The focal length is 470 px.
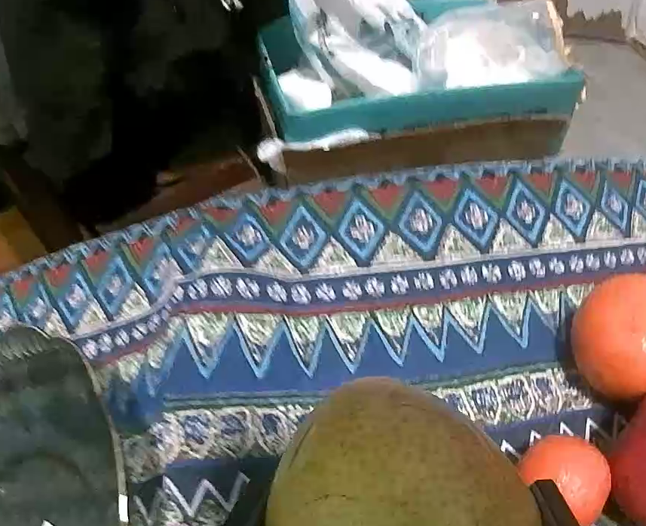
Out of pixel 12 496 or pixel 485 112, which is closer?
pixel 12 496

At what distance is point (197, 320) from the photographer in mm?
234

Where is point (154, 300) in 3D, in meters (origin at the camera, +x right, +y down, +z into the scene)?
(-0.105, 0.019, 0.275)

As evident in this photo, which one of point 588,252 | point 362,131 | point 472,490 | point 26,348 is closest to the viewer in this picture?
point 472,490

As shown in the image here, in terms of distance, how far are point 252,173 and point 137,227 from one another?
399mm

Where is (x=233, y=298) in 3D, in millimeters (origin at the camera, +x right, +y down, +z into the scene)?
(-48, 18, 244)

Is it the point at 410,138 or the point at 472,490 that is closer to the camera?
the point at 472,490

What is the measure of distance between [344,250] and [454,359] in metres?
0.091

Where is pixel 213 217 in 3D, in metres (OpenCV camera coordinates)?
(-0.069, -0.030, 0.286)

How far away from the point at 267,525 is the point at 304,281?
7.28 inches

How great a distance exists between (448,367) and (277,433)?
95mm

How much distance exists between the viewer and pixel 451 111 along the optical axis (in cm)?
45.7

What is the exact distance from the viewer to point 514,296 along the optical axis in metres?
0.255

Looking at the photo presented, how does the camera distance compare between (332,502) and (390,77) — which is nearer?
(332,502)

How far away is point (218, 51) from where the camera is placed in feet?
1.716

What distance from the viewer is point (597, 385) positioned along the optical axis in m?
0.196

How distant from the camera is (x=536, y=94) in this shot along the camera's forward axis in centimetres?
45.8

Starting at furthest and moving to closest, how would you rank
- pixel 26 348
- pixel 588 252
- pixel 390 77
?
pixel 390 77, pixel 588 252, pixel 26 348

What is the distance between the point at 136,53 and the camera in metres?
0.524

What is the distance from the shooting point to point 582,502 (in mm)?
143

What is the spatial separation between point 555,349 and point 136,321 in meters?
0.250

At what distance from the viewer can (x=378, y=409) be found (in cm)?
9.3

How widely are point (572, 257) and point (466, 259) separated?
7.2cm
